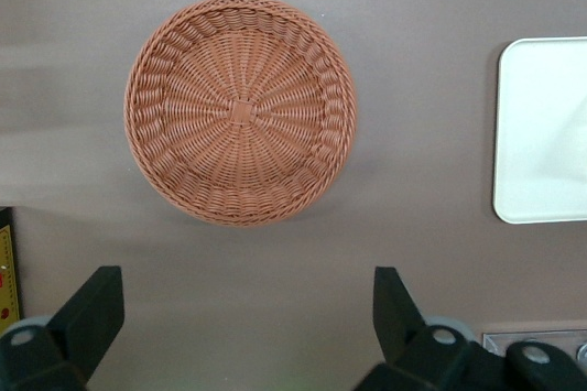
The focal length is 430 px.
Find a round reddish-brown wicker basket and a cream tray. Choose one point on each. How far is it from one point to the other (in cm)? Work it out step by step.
Round reddish-brown wicker basket: pixel (240, 110), depth ≈ 58.1 cm
Cream tray: pixel (545, 131), depth ≈ 60.4 cm
Difference across the image ≈ 43.2 cm
Depth difference = 60.4 - 58.1 = 2.3 cm
Distance = √(difference across the image² + depth difference²) = √(43.2² + 2.3²) = 43.3 cm
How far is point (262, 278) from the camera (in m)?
0.630
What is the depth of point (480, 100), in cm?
59.8
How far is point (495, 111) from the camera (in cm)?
60.1
